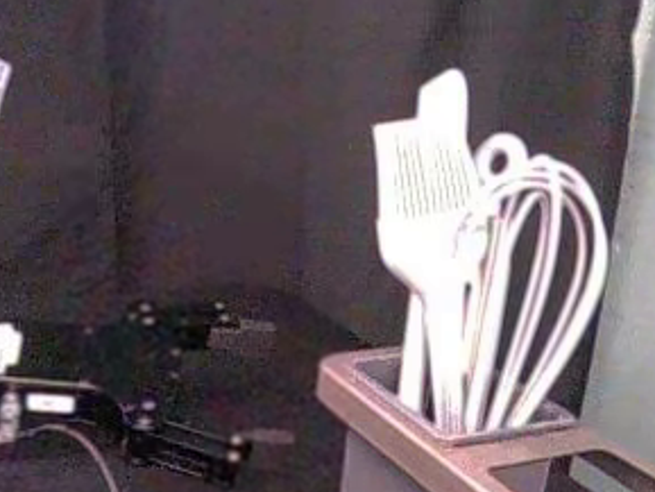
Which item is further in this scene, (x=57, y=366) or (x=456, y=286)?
(x=57, y=366)

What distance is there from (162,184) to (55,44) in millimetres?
165

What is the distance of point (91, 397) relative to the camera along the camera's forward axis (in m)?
0.385

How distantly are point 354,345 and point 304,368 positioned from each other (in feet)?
0.266

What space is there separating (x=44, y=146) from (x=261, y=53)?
221mm

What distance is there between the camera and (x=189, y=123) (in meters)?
0.847

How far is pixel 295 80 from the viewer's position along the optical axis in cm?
87.7

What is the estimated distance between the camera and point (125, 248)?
0.850 meters

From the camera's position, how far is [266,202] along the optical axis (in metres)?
0.907

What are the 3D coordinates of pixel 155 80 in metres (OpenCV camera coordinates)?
(-0.159, -0.151, 0.819)

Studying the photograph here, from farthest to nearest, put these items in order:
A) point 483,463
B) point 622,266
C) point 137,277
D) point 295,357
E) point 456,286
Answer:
point 622,266
point 137,277
point 295,357
point 456,286
point 483,463

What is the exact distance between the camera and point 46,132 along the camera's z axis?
30.71 inches

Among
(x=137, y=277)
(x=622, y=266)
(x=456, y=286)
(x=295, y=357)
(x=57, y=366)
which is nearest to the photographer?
(x=456, y=286)

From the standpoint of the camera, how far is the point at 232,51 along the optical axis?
0.843 m

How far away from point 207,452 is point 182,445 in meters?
0.011

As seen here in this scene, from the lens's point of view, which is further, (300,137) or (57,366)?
(300,137)

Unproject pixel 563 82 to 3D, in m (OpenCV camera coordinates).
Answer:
(0.222, -0.154, 0.914)

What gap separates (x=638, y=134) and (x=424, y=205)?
695 mm

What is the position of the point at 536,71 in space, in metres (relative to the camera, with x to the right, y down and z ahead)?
(0.197, -0.166, 0.917)

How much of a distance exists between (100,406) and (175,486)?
137mm

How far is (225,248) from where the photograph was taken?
0.903 metres

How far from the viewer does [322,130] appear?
2.958 feet

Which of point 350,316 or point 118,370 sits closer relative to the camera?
point 118,370
